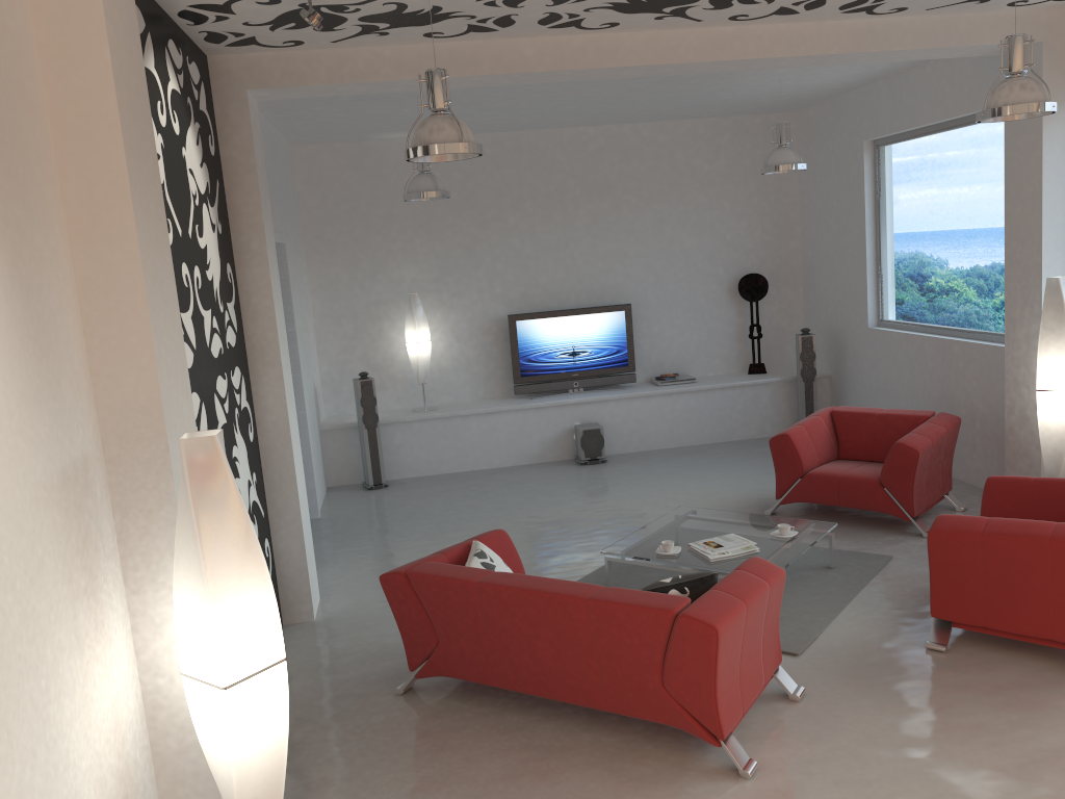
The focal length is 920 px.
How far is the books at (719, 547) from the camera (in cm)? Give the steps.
Edge pixels: (688, 544), (759, 551)
Actual size ≈ 44.6 cm
Apparent size = √((759 − 688)² + (551 − 544)²) = 71 px
Depth = focal length × actual size / apparent size = 920 × 44.6 / 71 = 577.9 cm
